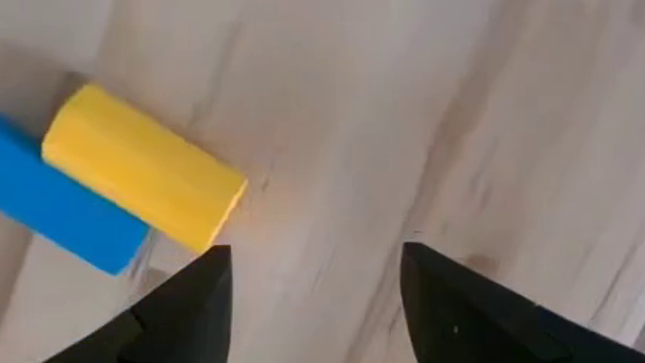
Q: What is the depth value of the surface at 93,120?
A: 0.147 meters
Q: Could you estimate how far the surface at 177,129 is from the camera?
A: 0.174 meters
Q: Estimate depth: the surface at 326,53.
A: 0.173 meters
Q: From the camera, how far is the surface at 644,17?
A: 0.178 meters
Q: Which one is farther, camera-wise: the surface at 76,321 or the surface at 174,323?
A: the surface at 76,321
